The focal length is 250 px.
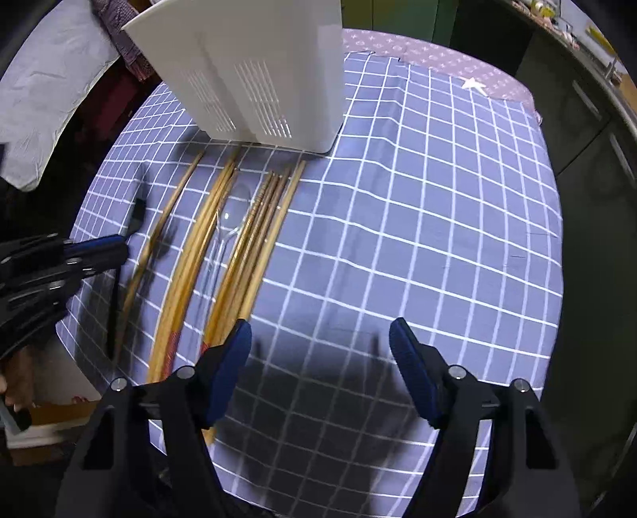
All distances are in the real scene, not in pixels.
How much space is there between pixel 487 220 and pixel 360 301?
0.149 metres

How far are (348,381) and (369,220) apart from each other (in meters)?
0.137

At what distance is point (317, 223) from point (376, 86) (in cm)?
20.9

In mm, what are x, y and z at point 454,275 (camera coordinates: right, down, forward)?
(119, 10, 188)

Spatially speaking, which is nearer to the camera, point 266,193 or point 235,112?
point 235,112

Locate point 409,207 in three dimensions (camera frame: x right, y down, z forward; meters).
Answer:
(0.084, -0.051, 0.207)

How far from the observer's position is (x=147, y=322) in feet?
0.709

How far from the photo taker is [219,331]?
7.81 inches

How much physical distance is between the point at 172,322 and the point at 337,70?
27.6 cm

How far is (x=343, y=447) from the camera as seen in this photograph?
16.6cm

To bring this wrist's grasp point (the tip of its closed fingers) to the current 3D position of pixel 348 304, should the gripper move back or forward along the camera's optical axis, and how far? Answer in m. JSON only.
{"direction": "forward", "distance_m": 0.065}

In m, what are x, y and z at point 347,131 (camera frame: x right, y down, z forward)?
(0.034, -0.141, 0.234)

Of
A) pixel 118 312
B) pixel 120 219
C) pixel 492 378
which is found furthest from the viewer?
pixel 120 219

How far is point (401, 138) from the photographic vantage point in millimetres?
225

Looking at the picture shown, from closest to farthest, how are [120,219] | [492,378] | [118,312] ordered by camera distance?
[492,378]
[118,312]
[120,219]

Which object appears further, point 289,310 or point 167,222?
point 167,222

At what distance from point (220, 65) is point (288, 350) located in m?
0.222

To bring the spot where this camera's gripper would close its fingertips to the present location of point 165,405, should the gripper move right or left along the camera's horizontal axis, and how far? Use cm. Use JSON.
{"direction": "left", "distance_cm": 4.8}

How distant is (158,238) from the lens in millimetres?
236

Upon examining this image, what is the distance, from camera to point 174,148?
270 mm

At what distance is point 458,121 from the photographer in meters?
0.223

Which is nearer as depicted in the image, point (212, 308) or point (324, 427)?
point (324, 427)

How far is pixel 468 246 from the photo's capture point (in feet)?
0.626

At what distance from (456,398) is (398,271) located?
141mm

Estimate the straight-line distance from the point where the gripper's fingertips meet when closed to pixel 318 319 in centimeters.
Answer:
6.6

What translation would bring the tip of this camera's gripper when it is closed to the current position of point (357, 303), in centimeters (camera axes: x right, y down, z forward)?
(3.2, -0.4, 6.5)

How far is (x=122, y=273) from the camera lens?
23.4 centimetres
